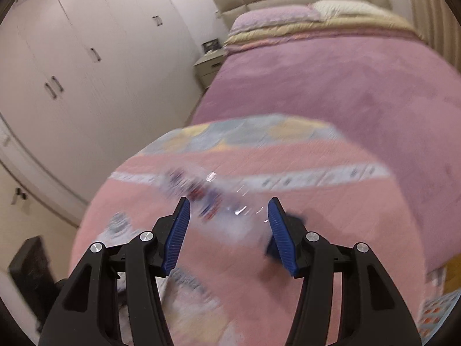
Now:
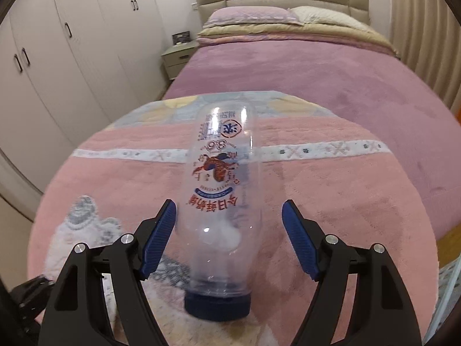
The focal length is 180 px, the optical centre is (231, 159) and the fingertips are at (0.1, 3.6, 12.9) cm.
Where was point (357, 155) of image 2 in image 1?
[340, 183]
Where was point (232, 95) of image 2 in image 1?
[237, 123]
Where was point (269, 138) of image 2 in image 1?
[259, 168]
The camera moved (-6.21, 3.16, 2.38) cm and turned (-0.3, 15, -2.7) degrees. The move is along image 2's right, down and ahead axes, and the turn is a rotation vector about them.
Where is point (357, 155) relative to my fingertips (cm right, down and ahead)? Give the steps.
Same point in image 1: (340, 183)
Lens distortion: too large to triangulate
Depth by eye: about 15.1 cm
Right of the camera: about 12.9 cm
Down from the camera: about -0.4 cm
From the fingertips = (right, down, depth) - fingertips = (12.9, -0.4, 15.1) - (0.1, 3.6, 12.9) = (12.8, -4.0, 2.2) cm
Between the fingers? no
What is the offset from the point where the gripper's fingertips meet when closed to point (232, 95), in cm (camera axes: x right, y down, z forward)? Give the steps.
Same point in image 1: (237, 123)
Lens distortion: small
Without the rotation = (237, 123) rotated by (0.3, -15, 2.7) degrees = (191, 120)
Shift in x = 191 - 232 = -41 px
Pixels from centre = 191 - 231 = -40 px
Depth = (focal length * move right - pixels from centre * move ahead) / shift = (180 * (-6.21) - (-40) * 2.38) / (-41) = (-1117.8 - (-95.2)) / (-41) = -1022.6 / (-41) = 24.9 cm
Right of the camera: about 0.2 cm
Down from the camera: about -9.2 cm
From the fingertips = (right, down, depth) - fingertips = (0.2, -9.2, 24.9) - (0.1, 3.6, 12.9) = (0.1, -12.8, 12.0) cm
Between the fingers? no
